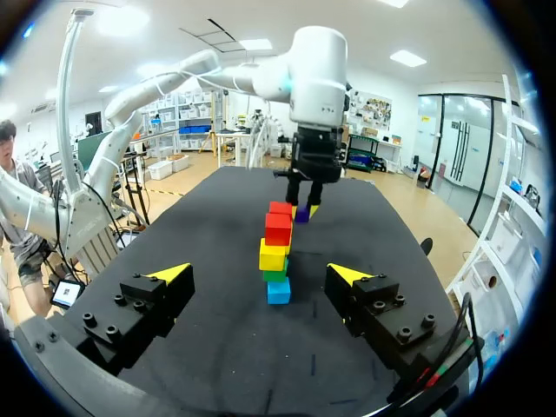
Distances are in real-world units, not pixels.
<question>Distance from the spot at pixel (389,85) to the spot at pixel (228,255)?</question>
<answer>557 cm</answer>
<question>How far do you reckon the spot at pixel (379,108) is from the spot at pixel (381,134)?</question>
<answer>72 cm</answer>
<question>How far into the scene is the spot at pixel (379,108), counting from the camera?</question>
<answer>369 cm</answer>
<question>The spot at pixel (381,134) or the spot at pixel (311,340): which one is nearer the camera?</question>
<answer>the spot at pixel (311,340)</answer>
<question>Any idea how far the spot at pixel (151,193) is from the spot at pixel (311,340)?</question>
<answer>280 cm</answer>
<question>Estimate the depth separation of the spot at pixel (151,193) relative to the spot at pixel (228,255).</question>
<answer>203 cm</answer>
